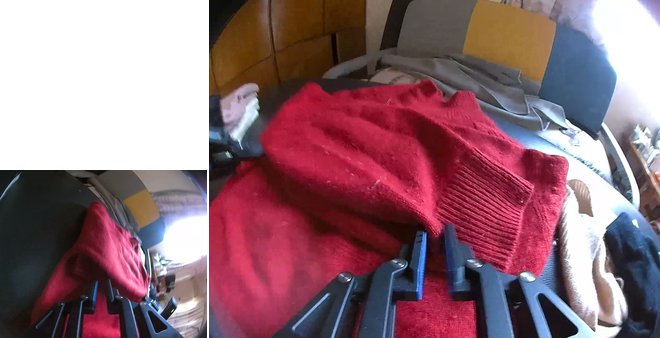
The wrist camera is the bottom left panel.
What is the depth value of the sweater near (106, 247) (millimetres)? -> ~127 mm.
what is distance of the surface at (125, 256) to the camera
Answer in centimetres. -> ~21.3 cm.
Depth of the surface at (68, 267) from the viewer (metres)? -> ~0.111 m.
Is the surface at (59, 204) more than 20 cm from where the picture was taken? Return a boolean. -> False
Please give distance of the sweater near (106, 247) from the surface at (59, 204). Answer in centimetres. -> ~13.9 cm.
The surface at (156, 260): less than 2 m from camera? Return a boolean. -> True
